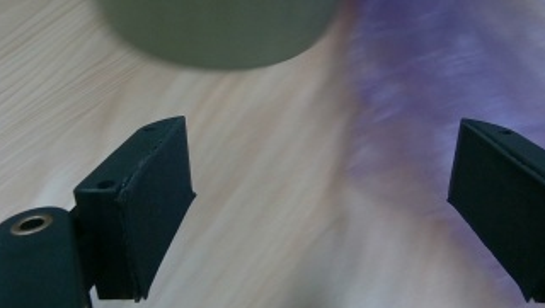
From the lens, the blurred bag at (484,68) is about 9.1 inches away.
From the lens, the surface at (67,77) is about 7.8 inches away.
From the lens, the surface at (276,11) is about 7.3 inches away.
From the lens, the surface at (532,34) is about 10.1 inches away.
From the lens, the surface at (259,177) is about 6.9 inches away.
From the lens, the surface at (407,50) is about 9.2 inches away.
